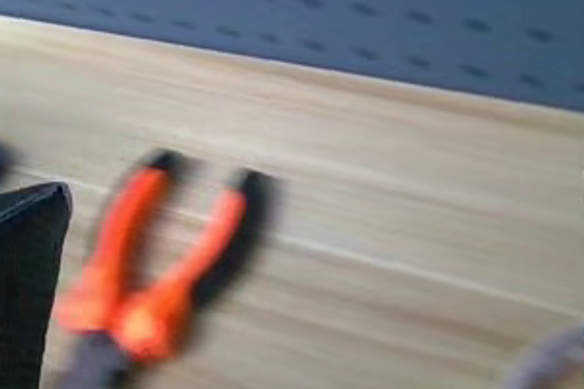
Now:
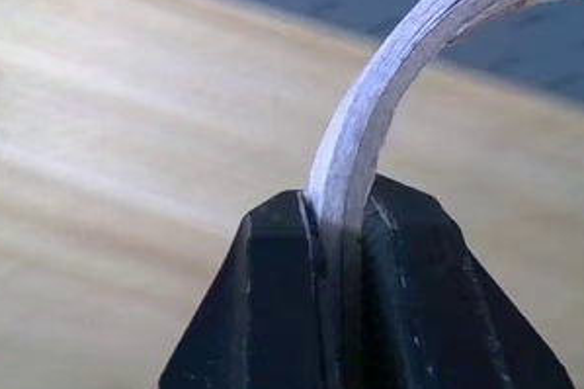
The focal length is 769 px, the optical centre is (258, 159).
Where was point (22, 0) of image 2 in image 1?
[305, 114]
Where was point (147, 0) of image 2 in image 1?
[418, 104]
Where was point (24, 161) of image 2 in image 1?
[324, 250]
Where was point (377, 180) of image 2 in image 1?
on the gripper
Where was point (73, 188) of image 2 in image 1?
[372, 272]
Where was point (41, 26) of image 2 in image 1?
[325, 134]
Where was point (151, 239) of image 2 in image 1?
[455, 315]
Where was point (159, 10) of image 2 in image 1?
[430, 111]
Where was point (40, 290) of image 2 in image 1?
[354, 365]
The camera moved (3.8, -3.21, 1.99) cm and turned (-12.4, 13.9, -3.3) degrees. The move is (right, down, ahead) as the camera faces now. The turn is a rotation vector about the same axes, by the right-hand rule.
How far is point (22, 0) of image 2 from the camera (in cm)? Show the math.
Match in image 1: (305, 114)
Lens distortion: small
Without the rotation = (305, 114) rotated by (12.4, -13.9, 3.3) degrees = (122, -63)
Disparity in x = 122 − 22 = 100 px
Pixels from centre = 122 − 258 = -136 px
Depth = (focal length × move right − pixels from centre × move ahead) / disparity = (769 × 3.8 − (-136) × 1.99) / 100 = (2922.2 − (-270.64)) / 100 = 3192.84 / 100 = 31.9 cm
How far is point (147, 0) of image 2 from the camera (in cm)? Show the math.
Match in image 1: (418, 104)
Lens distortion: small
Without the rotation = (418, 104) rotated by (12.4, -13.9, 3.3) degrees = (239, -62)
Disparity in x = 239 − 147 = 92 px
Pixels from centre = 239 − 258 = -19 px
Depth = (focal length × move right − pixels from centre × move ahead) / disparity = (769 × 3.8 − (-19) × 1.99) / 92 = (2922.2 − (-37.81)) / 92 = 2960.01 / 92 = 32.2 cm
